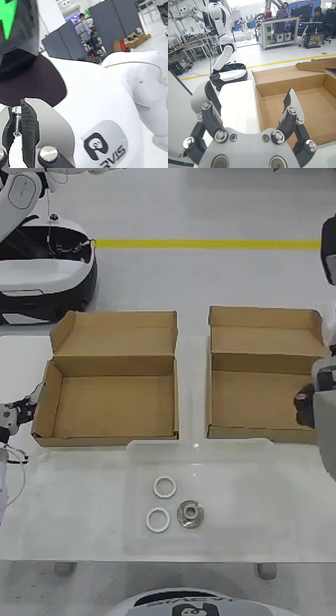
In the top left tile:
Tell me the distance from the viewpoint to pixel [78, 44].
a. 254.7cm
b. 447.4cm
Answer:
b
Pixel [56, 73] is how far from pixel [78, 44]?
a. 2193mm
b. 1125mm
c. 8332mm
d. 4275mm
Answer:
d
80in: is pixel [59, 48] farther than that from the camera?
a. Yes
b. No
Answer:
a
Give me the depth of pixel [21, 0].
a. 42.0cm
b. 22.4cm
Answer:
b
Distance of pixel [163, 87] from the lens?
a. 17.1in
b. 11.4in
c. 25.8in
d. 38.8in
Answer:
a
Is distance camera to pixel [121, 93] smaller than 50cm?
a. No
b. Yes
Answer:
b
